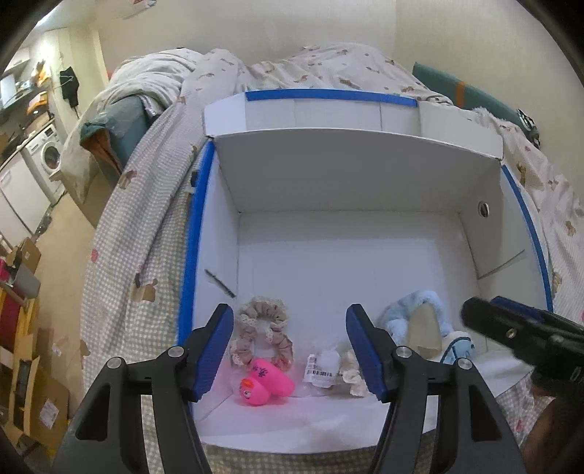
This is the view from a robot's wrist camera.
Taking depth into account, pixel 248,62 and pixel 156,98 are 95.4 centimetres apart.
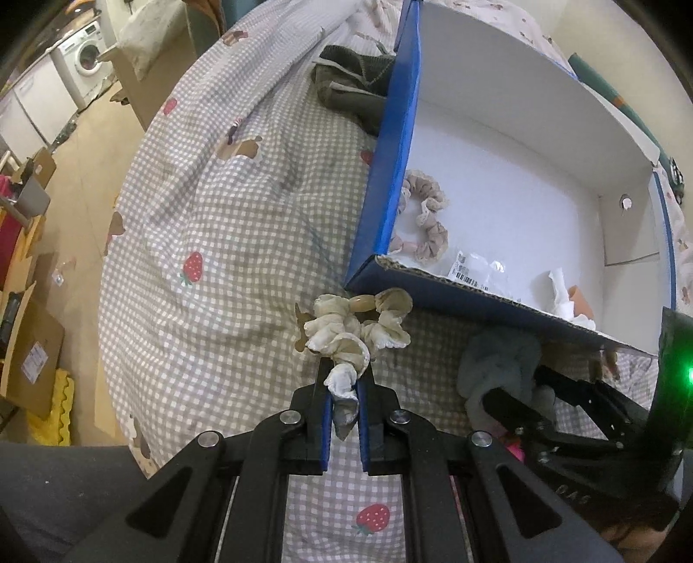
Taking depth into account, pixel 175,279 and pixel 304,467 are 17.8 centimetres apart.
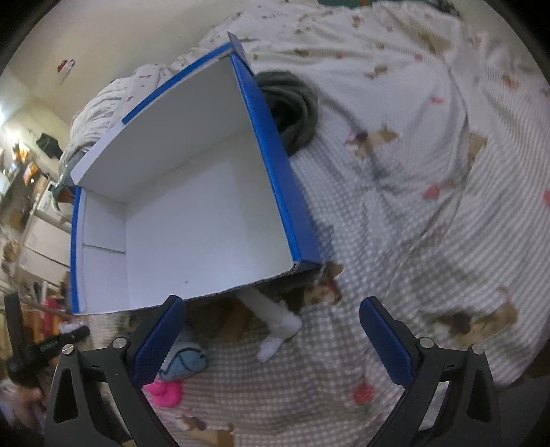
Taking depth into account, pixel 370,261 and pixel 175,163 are 32.5 centimetres apart.
